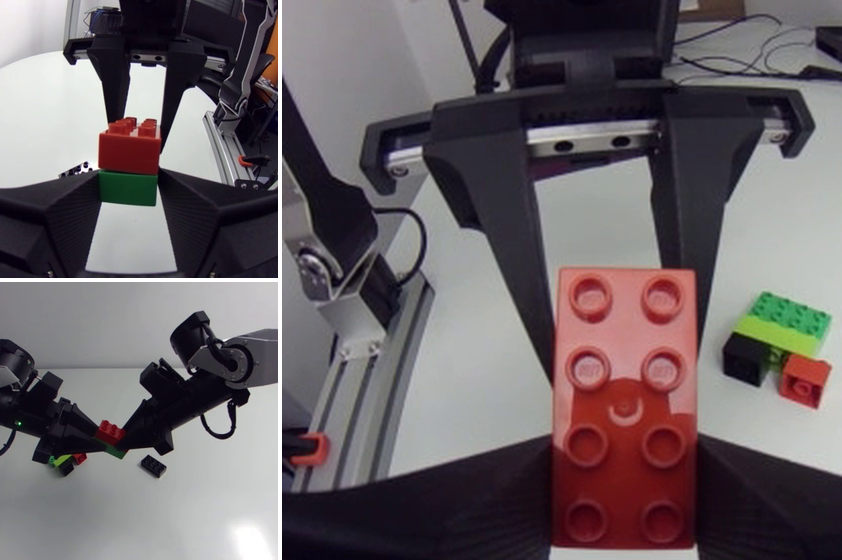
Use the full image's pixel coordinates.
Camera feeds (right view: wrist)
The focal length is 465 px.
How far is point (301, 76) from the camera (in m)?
1.277
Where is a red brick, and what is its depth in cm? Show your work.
Position in the image: (623, 367)
Endpoints: (623, 270), (623, 548)
Apparent size = 548 - 270 = 278 px
Physical size ≈ 6.1 cm
Distance = focal length · physical size / apparent size = 465 · 6.1 / 278 = 10.2 cm
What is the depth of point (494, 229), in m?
0.121
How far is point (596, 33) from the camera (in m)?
0.128
